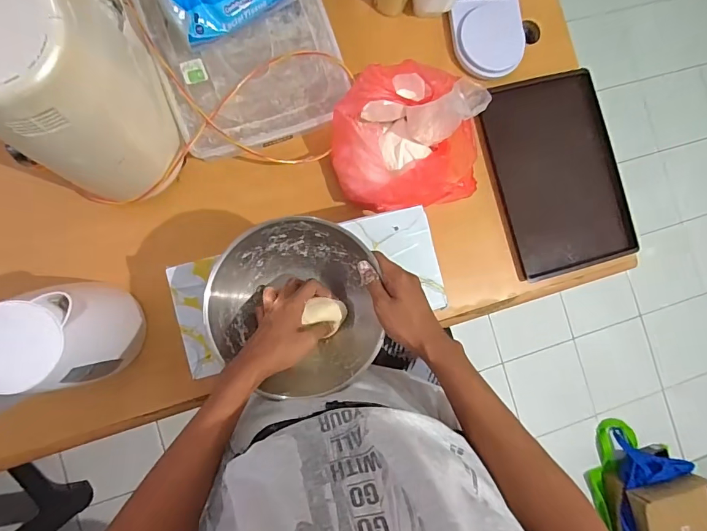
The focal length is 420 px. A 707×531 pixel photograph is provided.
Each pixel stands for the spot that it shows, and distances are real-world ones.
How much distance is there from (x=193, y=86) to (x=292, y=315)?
16.49 inches

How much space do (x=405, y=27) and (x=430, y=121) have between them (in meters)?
0.23

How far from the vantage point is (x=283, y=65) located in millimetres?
691

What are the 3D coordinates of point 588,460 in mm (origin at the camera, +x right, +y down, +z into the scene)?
(936, 776, 1654)

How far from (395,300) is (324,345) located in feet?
0.47

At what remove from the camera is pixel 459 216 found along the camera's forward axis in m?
0.79

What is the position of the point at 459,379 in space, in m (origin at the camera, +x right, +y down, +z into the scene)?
(0.115, 0.123, 0.452)

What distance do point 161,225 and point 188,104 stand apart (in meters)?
0.21

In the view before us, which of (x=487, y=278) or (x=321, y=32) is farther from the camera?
(x=487, y=278)

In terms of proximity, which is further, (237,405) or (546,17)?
(546,17)

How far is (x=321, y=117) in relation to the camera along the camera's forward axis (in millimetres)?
689

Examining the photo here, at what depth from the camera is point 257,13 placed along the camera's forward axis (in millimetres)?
643

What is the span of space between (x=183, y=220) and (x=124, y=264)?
0.12 meters

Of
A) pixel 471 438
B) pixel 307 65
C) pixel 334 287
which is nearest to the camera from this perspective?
pixel 471 438

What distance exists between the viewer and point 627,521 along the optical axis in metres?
1.47

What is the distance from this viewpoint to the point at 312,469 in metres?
0.34

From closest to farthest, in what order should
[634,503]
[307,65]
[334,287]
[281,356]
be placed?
[281,356] → [334,287] → [307,65] → [634,503]

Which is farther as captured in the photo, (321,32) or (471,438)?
(321,32)

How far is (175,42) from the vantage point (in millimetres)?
668

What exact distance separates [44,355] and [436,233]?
0.62 meters

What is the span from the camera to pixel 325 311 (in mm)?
549

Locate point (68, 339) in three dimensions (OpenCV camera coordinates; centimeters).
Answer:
(-34.0, 8.8, 50.4)

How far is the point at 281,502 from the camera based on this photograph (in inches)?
12.10
